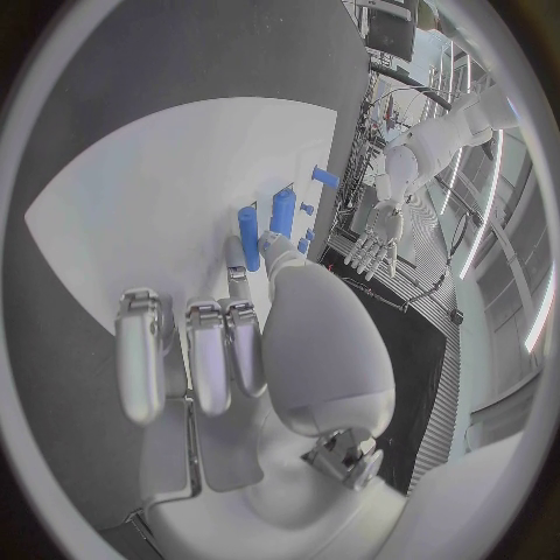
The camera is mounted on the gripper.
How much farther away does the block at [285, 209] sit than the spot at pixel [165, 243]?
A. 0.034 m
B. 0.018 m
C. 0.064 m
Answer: C
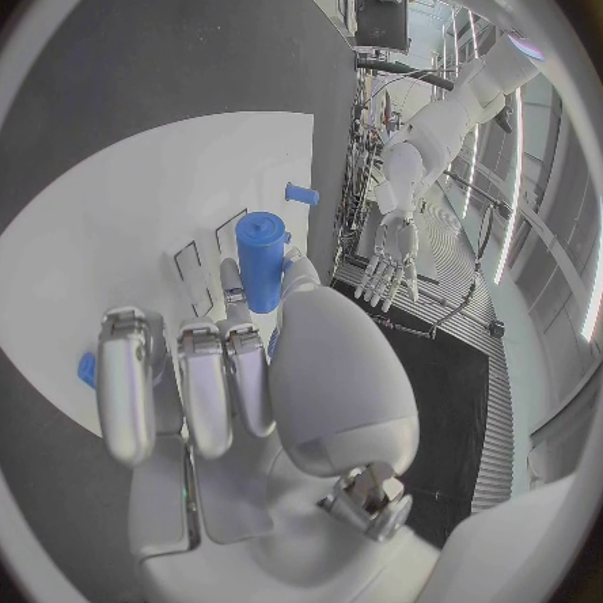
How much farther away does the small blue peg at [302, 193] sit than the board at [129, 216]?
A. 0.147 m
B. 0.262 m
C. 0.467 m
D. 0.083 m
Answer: A
